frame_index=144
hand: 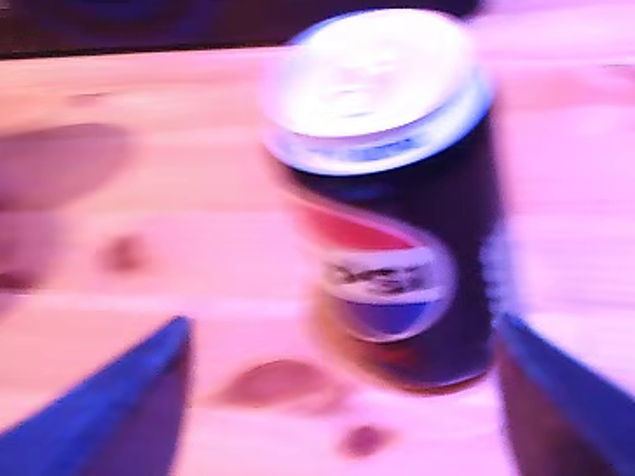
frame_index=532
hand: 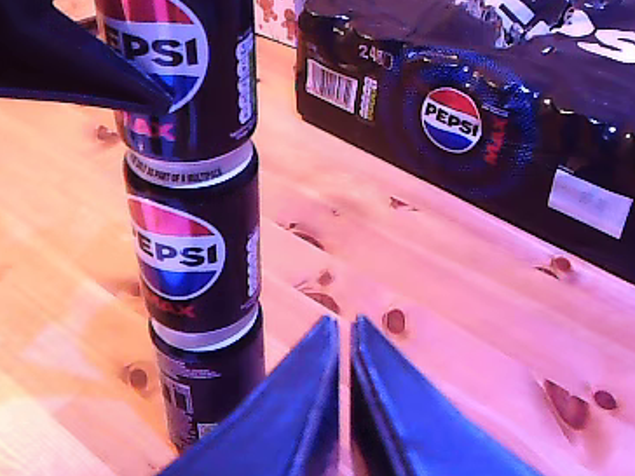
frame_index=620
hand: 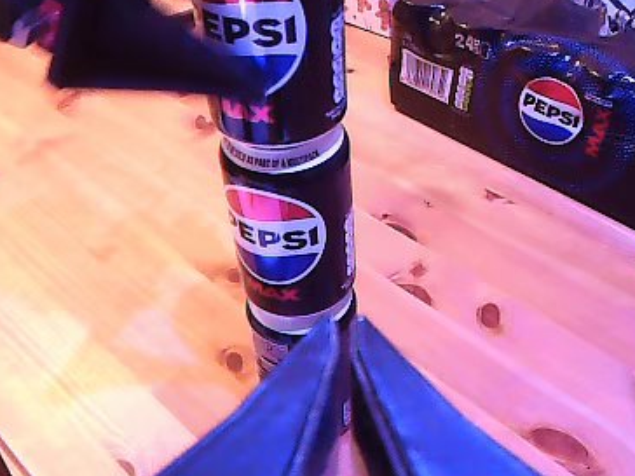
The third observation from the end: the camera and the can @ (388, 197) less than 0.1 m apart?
no

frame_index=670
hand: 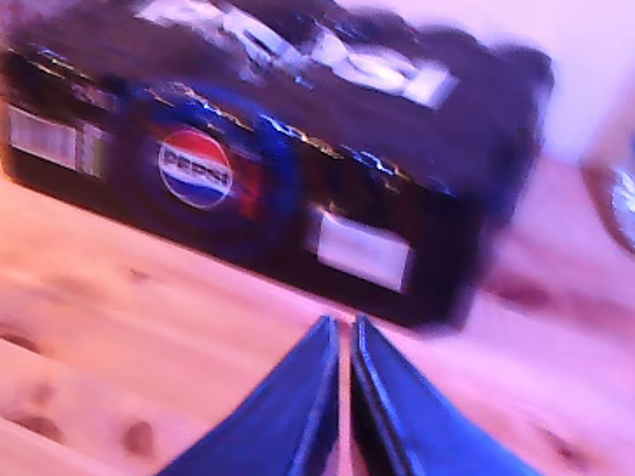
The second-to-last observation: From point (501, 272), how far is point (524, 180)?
0.117 m

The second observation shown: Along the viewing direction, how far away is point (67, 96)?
0.319 m

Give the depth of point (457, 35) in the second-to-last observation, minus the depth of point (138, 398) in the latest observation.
0.191 m

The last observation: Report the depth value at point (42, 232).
0.590 m

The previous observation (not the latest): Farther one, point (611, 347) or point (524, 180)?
point (524, 180)

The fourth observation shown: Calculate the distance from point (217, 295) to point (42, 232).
0.146 m

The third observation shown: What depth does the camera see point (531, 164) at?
0.676 m

